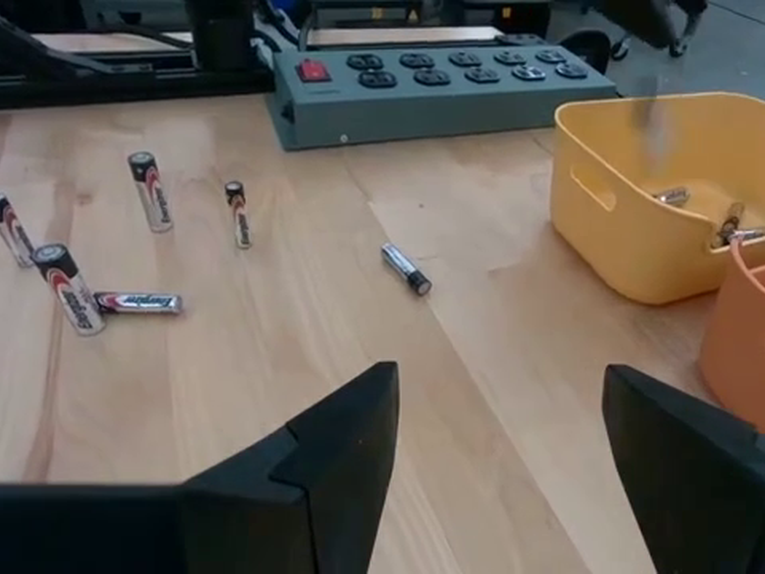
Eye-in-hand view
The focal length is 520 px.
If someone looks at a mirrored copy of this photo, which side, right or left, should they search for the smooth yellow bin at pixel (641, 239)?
left
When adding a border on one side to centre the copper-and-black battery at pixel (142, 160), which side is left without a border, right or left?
right
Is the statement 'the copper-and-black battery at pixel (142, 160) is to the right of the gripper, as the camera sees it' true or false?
false
